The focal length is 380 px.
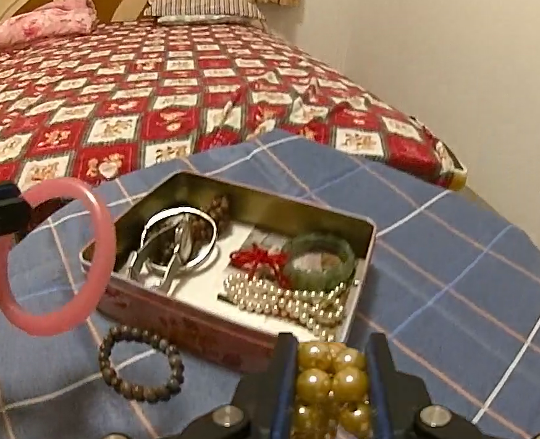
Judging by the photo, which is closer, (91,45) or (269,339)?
(269,339)

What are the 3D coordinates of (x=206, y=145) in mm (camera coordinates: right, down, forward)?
(-91, -105, 527)

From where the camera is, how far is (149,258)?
31.3 cm

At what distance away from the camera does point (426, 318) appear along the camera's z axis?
0.287 meters

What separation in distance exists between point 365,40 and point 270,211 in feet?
7.424

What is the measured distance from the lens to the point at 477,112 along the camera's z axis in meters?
1.442

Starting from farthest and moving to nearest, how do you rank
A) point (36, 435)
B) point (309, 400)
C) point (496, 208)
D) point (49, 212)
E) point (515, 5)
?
1. point (496, 208)
2. point (515, 5)
3. point (49, 212)
4. point (36, 435)
5. point (309, 400)

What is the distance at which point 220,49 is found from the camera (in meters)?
1.170

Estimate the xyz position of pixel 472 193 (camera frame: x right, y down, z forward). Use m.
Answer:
(0.912, -0.131, 1.544)

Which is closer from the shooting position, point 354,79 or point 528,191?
point 528,191

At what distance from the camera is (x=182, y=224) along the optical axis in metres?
0.308

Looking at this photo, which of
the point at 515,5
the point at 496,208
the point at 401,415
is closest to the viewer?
the point at 401,415

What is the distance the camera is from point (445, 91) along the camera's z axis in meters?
1.619

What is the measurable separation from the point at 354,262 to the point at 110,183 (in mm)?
287

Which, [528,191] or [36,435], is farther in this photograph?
[528,191]

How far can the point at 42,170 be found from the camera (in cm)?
46.3

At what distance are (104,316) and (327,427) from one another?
22.4 centimetres

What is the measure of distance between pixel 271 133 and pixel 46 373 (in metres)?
0.390

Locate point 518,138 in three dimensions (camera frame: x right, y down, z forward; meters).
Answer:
(0.970, -0.345, 1.248)

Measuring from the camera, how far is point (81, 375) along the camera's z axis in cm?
22.3

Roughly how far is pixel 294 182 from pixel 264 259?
14.8 cm

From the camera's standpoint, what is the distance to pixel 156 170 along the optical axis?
44.3cm

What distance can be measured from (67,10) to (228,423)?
7.090ft
